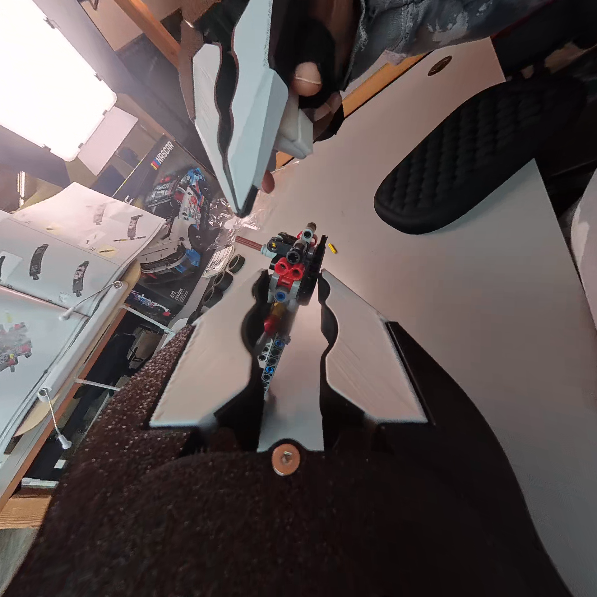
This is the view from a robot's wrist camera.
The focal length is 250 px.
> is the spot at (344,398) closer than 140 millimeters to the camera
Yes.
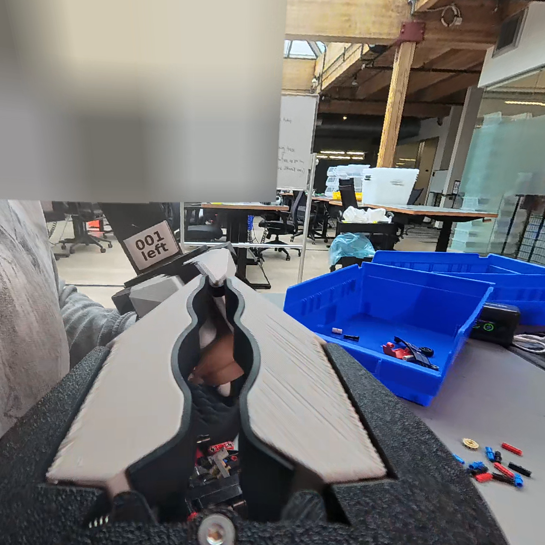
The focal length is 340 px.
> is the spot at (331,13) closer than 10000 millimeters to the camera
Yes.
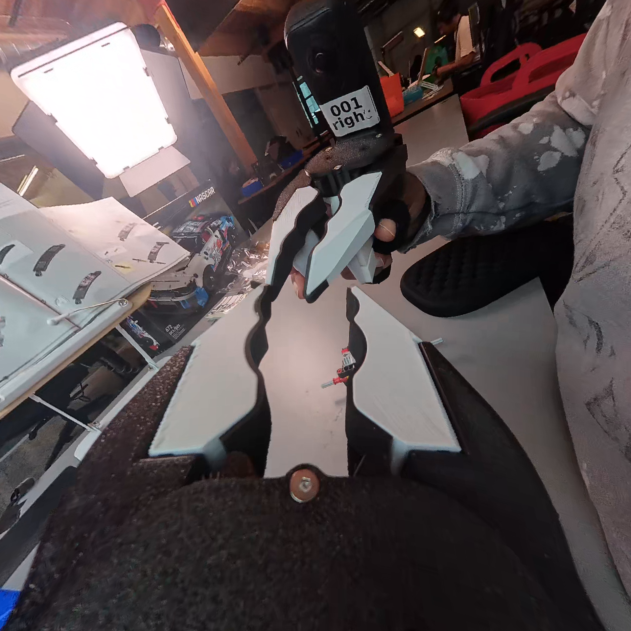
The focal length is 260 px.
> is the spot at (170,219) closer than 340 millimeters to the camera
No.
